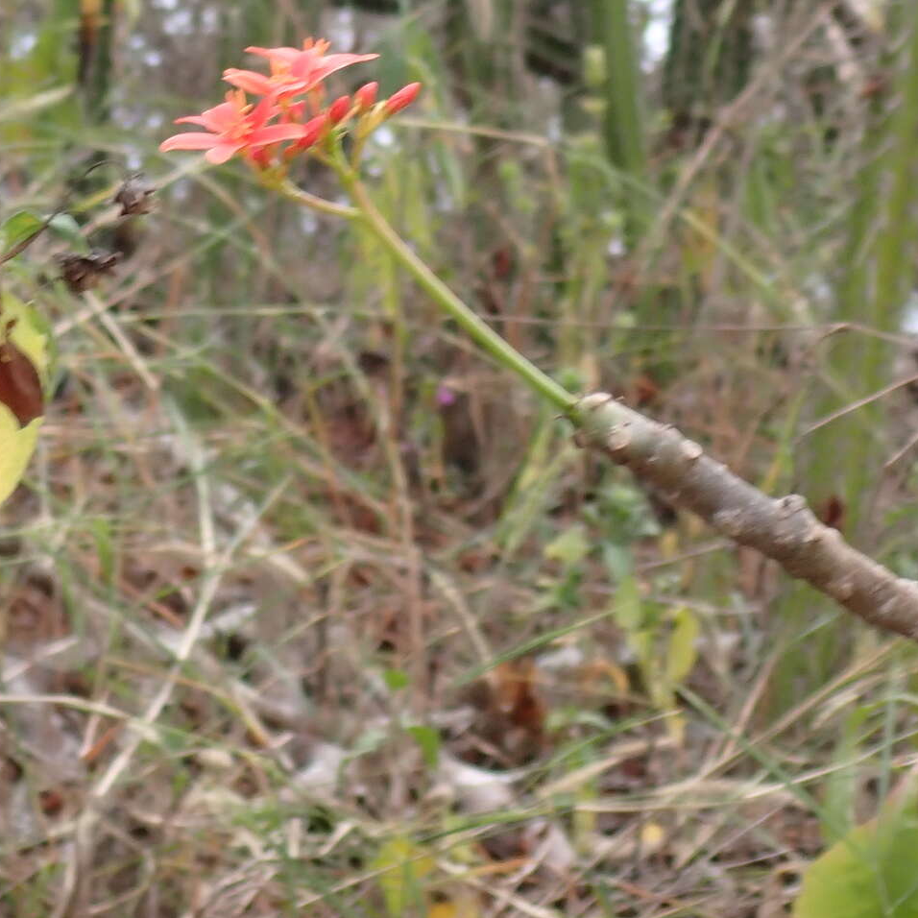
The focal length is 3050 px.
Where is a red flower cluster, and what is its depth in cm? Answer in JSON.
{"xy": [285, 107], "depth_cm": 64.2}
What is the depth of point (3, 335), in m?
0.658
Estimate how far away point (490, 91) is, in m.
1.550
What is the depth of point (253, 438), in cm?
123.5
